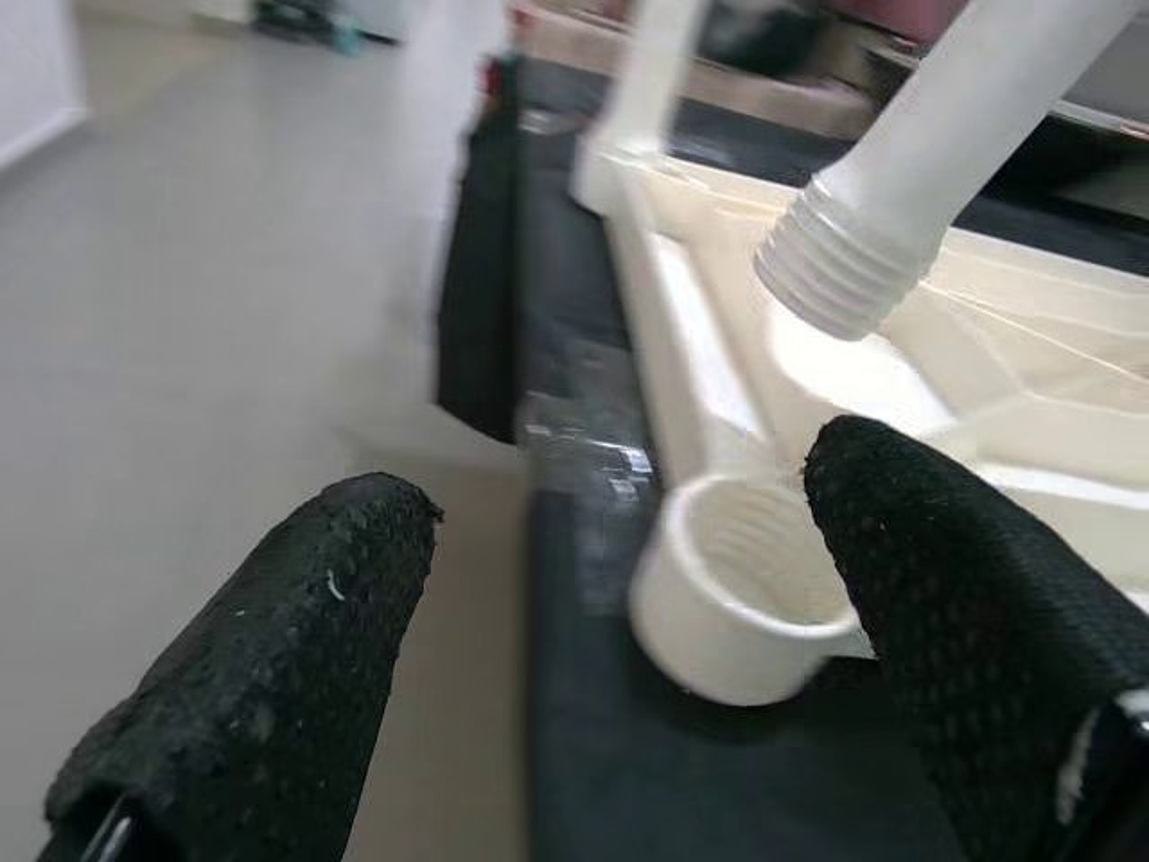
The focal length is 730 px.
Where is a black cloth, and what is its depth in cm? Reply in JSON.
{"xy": [1002, 642], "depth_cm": 6.3}
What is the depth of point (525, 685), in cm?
21.2
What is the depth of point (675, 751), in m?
0.202
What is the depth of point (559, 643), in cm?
22.0
